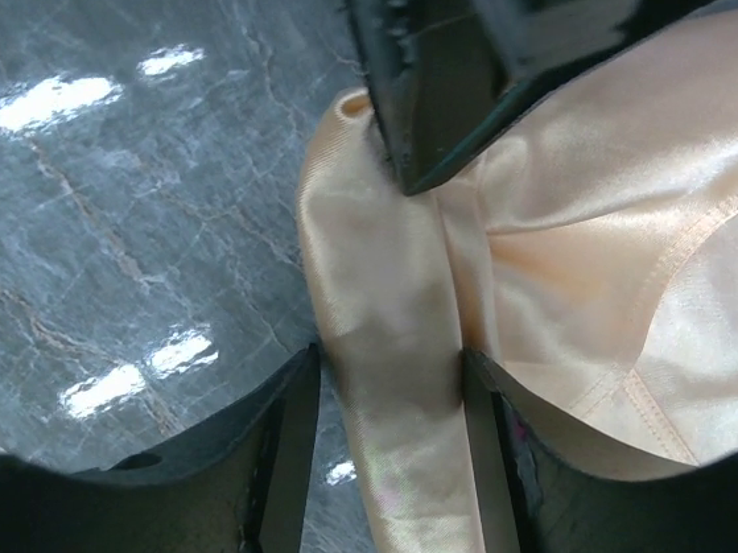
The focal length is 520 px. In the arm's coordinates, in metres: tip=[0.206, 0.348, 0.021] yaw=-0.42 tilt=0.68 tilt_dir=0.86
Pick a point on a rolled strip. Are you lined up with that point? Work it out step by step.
Rolled strip: at (380, 368)
Going straight down, the gripper lands at: (391, 362)
Gap right in the picture ≈ -0.004 m
Gap up in the picture ≈ -0.001 m
Picture right, in the arm's axes = (cos(yaw), sin(yaw)) = (cos(-0.42), sin(-0.42)) = (0.913, -0.408)
Picture up, in the arm's axes = (-sin(yaw), cos(yaw)) = (0.408, 0.913)
Move = gap right · picture right + gap up · picture up = -0.004 · (0.913, -0.408) + (-0.001) · (0.408, 0.913) = (-0.004, 0.001) m
Goal = tip + move = (0.206, 0.348) + (-0.004, 0.001) = (0.202, 0.349) m
Distance to move = √((-0.004)² + 0.001²) = 0.004 m
Lined up (within 0.02 m)? 0.004 < 0.02, so yes
